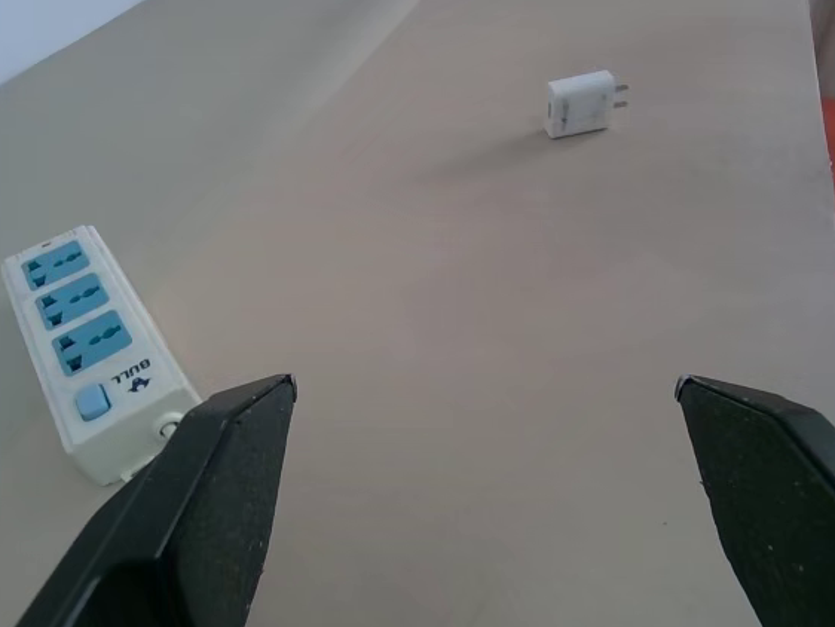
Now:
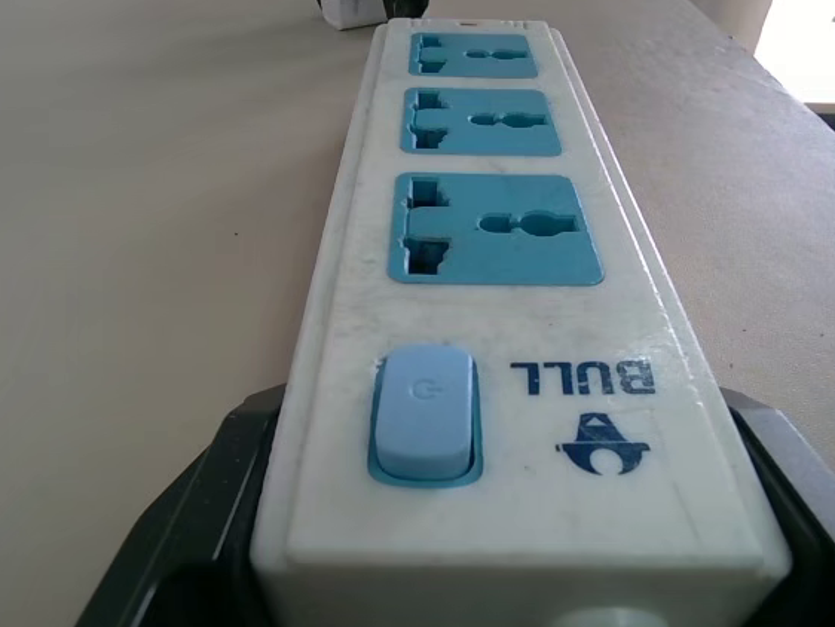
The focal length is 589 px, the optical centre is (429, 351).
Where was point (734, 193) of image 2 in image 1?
[758, 293]
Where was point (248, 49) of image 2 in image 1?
[510, 153]
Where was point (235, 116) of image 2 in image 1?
[496, 205]
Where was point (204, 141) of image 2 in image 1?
[479, 220]
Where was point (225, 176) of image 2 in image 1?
[486, 243]
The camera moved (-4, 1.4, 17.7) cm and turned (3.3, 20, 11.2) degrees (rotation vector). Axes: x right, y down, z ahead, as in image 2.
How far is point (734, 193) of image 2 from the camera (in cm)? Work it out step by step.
In image 1: (758, 293)
Lens distortion: small
Without the rotation = (758, 293) rotated by (-3.3, -20, -11.2) degrees = (513, 295)
Parallax in x = 513 − 734 = -221 px
Pixels from centre = 513 − 429 = 84 px
Depth = (focal length × move right − pixels from centre × move ahead) / parallax = (589 × (-4) − 84 × 17.7) / (-221) = (-2356 − 1486.8) / (-221) = -3842.8 / (-221) = 17.4 cm
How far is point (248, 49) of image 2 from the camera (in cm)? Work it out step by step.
In image 1: (510, 153)
Lens distortion: small
Without the rotation = (510, 153) rotated by (-3.3, -20, -11.2) degrees = (266, 194)
Parallax in y = 194 − 49 = 145 px
Pixels from centre = 194 − 351 = -157 px
Depth = (focal length × move down − pixels from centre × move ahead) / parallax = (589 × 1.4 − (-157) × 17.7) / 145 = (824.6 − (-2778.9)) / 145 = 3603.5 / 145 = 24.9 cm
